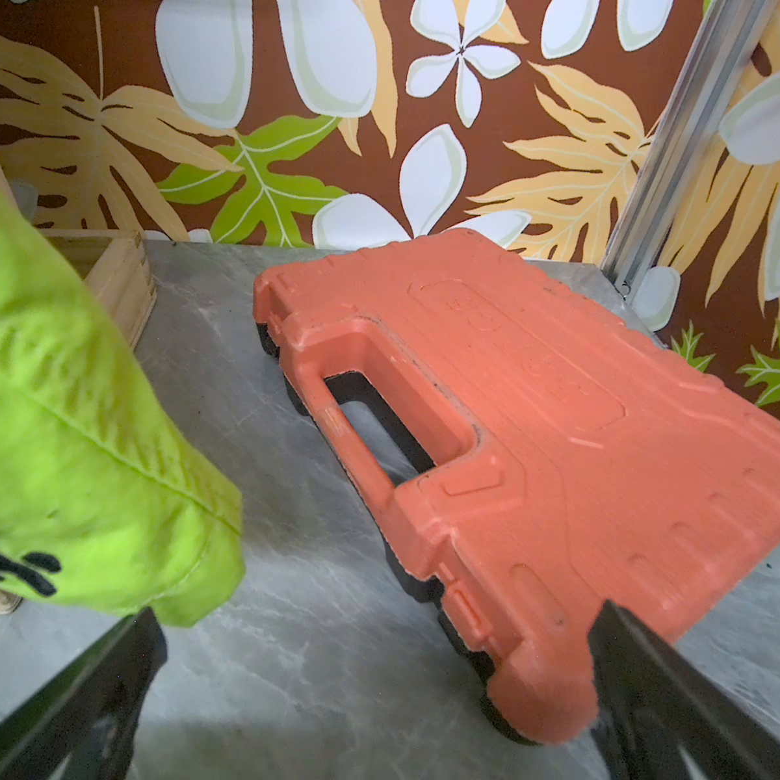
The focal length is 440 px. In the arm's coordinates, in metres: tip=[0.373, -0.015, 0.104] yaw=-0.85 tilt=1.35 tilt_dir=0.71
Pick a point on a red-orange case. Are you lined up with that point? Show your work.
Red-orange case: pixel (615, 483)
Spot straight below the gripper: (362, 766)
Offset right in the image ≈ 0.099 m
Offset up in the image ≈ 0.075 m
Image right, in the arm's axes = (cos(yaw), sin(yaw)) = (cos(-0.85), sin(-0.85)) = (0.660, -0.751)
Image up, in the arm's axes = (-sin(yaw), cos(yaw)) = (0.751, 0.660)
Move = offset right × image right + offset up × image up = 0.099 × (0.660, -0.751) + 0.075 × (0.751, 0.660) = (0.122, -0.025) m
Goal = tip + move = (0.373, -0.015) + (0.122, -0.025) = (0.495, -0.040) m
Distance to move = √(0.122² + (-0.025)²) = 0.125 m
Lined up (within 0.02 m)? 0.125 ≥ 0.02, so no
